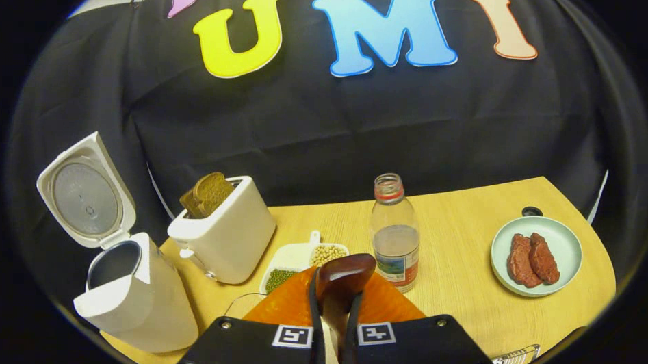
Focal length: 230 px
Q1. Depth of the point at 380,14 from the viewer? Tell me briefly.
A1. About 41.3cm from the camera.

Q2. For my depth test, please say which of the bottle at 395,237 and the point at 504,159 is the farther object. Tell me briefly.
A2. Looks like the point at 504,159.

Q3. The bottle at 395,237 to the table at 474,251, how far? Tell me briefly.
A3. That's roughly 22.0cm.

Q4. Any idea how far the point at 380,14 is from the point at 303,65? Tell me briefly.
A4. Somewhere around 27.4cm.

Q5. depth from camera for the table at 474,251
Tell me briefly.
A5. It's roughly 32.1cm from the lens.

